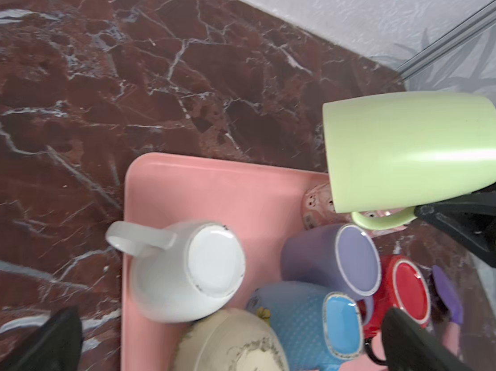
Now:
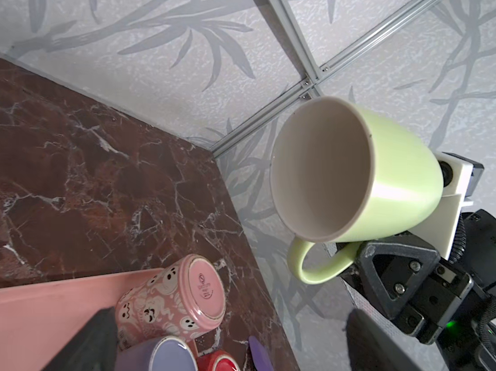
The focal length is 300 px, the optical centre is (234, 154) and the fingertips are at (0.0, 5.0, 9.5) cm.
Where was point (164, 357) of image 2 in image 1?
[349, 238]
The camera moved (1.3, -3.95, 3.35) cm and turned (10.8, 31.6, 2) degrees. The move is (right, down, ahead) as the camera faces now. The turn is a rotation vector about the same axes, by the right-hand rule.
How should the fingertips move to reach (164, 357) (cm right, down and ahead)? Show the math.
In image 1: (349, 238)
Lens distortion: small, but non-square pixels can throw off triangulation
Estimated depth ≈ 30.4 cm
Right of the camera ≈ -7.0 cm
Down from the camera ≈ 19.3 cm
From the fingertips = (right, down, depth) - fingertips = (-7.0, 19.3, 30.4) - (0.0, 5.0, 9.5) = (-7.0, 14.3, 20.9) cm
Would the fingertips close on that exact spot? no
